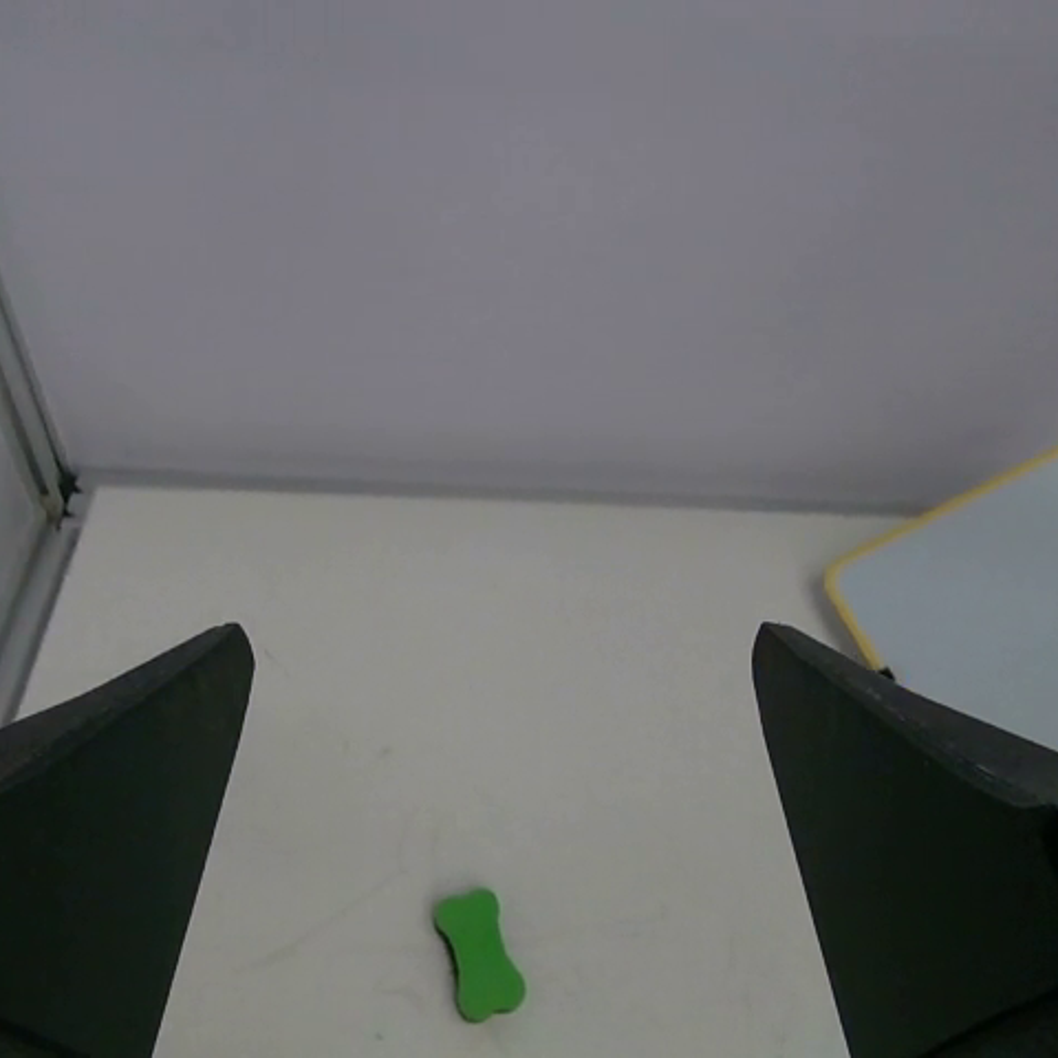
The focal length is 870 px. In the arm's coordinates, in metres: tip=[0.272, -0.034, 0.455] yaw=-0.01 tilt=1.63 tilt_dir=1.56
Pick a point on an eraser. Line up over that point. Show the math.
Eraser: at (481, 955)
Spot straight below the gripper: below the image
Offset right in the image ≈ 0.026 m
Offset up in the image ≈ 0.080 m
Image right, in the arm's axes = (cos(yaw), sin(yaw)) = (cos(-0.01), sin(-0.01)) = (1.000, -0.010)
Image up, in the arm's axes = (-sin(yaw), cos(yaw)) = (0.010, 1.000)
Move = offset right × image right + offset up × image up = 0.026 × (1.000, -0.010) + 0.080 × (0.010, 1.000) = (0.027, 0.080) m
New position = tip + move = (0.272, -0.034) + (0.027, 0.080) = (0.299, 0.046) m
Length of the move = √(0.027² + 0.080²) = 0.084 m
Lined up already (within 0.02 m)? 0.084 ≥ 0.02, so no
